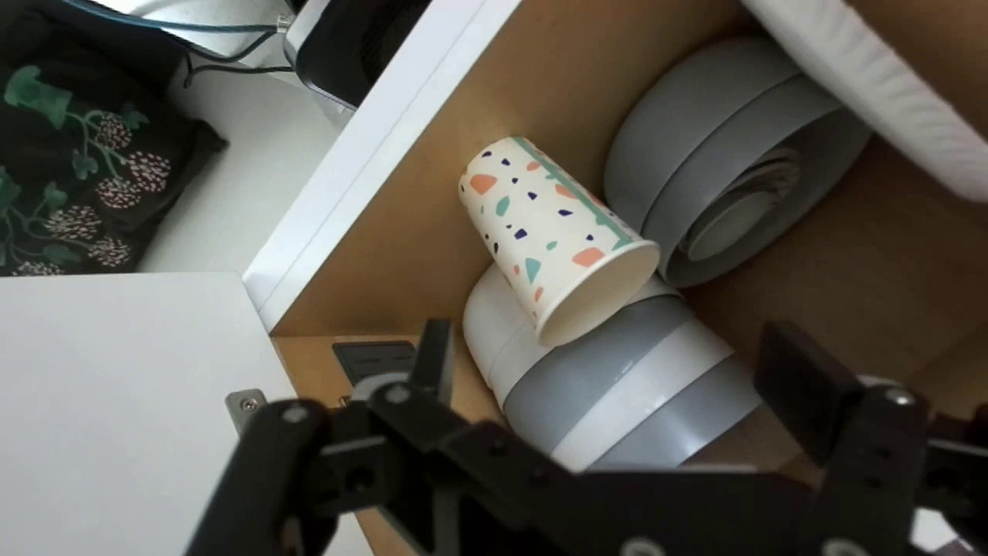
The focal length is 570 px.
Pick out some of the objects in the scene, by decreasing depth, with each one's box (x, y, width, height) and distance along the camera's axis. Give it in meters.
1. black floral cushion: [0, 13, 225, 263], 0.977 m
2. black electronic device: [285, 0, 145, 109], 0.482 m
3. patterned paper cup: [459, 137, 201, 210], 0.299 m
4. white cabinet door: [0, 273, 295, 283], 0.261 m

